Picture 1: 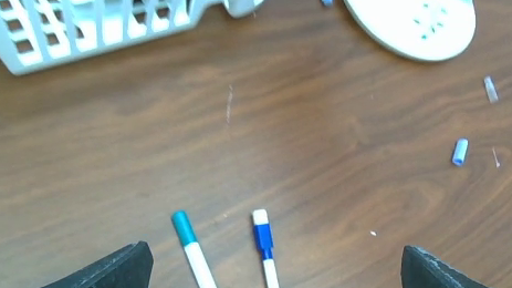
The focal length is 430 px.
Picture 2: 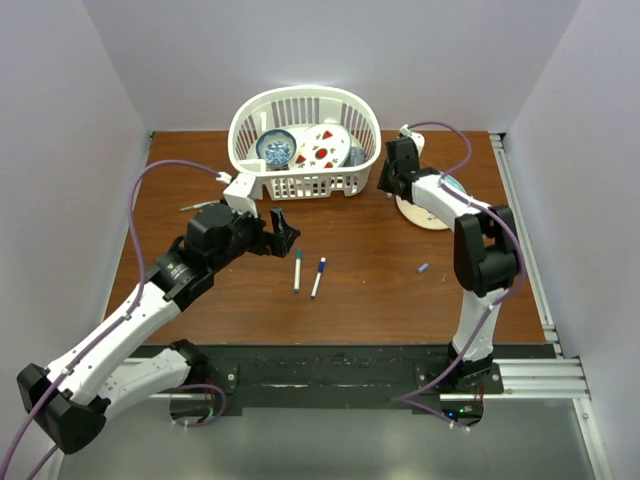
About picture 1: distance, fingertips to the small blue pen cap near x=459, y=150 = 0.418 m
